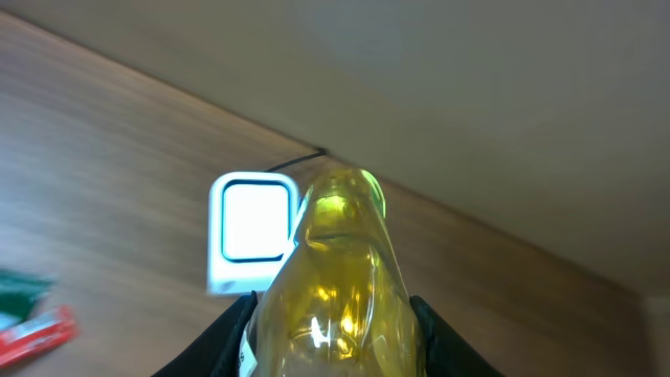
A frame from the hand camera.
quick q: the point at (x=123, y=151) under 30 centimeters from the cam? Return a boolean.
False
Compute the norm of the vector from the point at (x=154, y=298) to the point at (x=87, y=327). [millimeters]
61 millimeters
